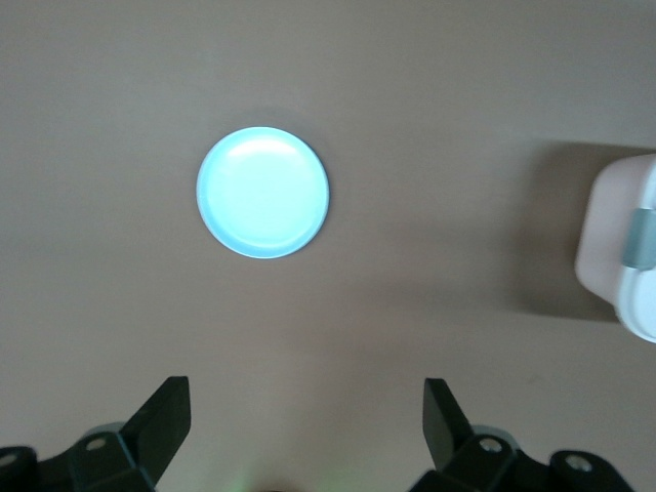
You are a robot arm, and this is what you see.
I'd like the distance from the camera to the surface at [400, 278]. 60 cm
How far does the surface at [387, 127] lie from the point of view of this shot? 56 cm
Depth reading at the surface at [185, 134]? 57 cm
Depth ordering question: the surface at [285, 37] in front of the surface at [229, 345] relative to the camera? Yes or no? yes
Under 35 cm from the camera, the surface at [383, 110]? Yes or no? no
